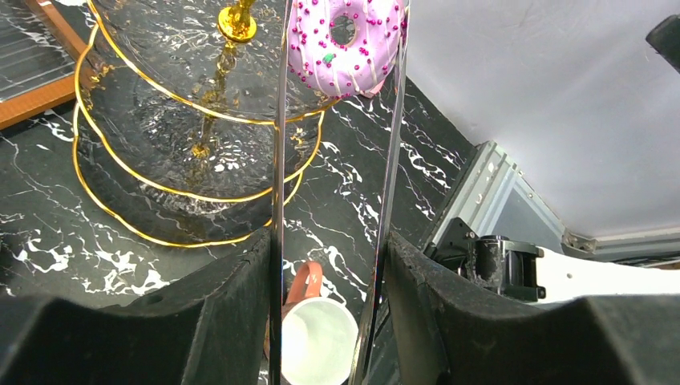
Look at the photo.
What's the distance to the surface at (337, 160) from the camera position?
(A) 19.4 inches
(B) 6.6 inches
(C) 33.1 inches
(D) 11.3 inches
A
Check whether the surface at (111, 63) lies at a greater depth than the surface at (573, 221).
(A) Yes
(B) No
B
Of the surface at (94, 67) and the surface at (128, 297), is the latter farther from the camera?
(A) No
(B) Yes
B
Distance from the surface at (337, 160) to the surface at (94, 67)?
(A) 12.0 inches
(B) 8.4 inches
A
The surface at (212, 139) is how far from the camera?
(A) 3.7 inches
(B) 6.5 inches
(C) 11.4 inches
C
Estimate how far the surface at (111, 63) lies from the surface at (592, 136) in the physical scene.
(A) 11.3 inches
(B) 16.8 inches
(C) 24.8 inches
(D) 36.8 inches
C
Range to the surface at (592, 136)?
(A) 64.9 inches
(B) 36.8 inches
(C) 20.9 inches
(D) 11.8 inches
C
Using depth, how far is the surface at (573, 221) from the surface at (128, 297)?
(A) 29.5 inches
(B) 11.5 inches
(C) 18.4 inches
A
